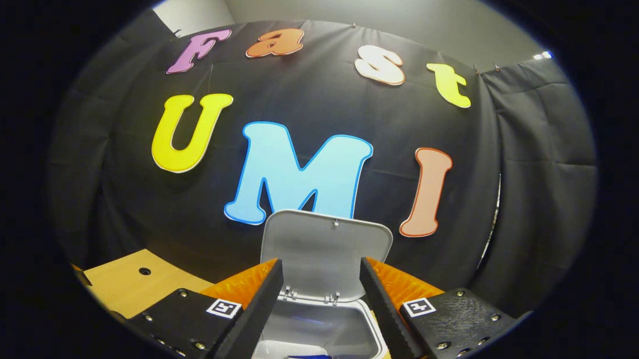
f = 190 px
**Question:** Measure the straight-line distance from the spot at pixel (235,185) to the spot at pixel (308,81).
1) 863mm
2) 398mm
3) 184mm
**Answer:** 2

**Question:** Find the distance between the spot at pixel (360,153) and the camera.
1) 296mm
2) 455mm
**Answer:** 2

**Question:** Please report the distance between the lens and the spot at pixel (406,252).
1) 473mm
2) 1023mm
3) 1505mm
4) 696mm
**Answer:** 1

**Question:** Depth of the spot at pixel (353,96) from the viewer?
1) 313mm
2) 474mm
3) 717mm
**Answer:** 2

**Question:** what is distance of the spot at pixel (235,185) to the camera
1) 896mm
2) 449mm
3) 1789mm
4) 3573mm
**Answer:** 2

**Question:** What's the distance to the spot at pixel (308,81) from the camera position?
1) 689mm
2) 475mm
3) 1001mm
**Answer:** 2

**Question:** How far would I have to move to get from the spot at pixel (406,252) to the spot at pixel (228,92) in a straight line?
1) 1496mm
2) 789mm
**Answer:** 2

